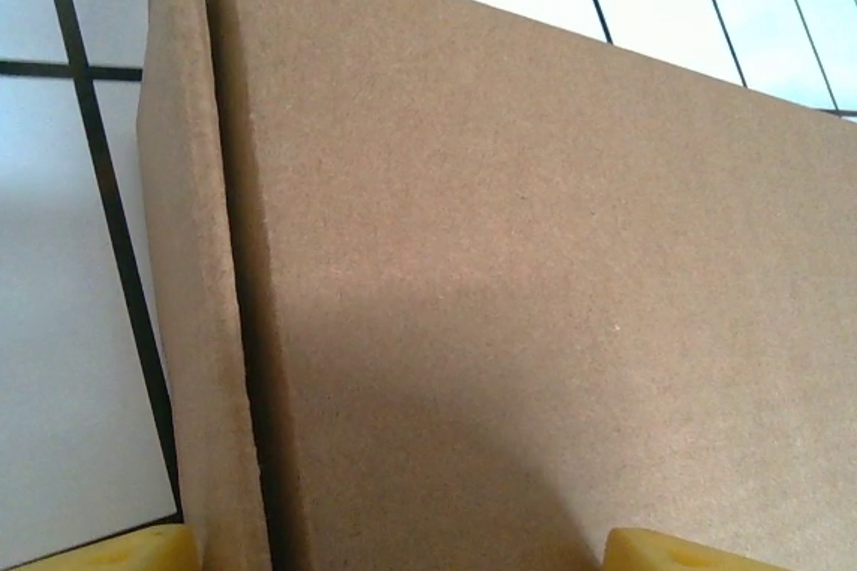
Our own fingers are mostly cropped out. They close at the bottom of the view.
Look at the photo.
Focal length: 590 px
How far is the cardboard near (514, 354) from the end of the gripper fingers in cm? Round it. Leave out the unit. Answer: 4
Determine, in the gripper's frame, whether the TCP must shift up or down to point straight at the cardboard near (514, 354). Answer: up
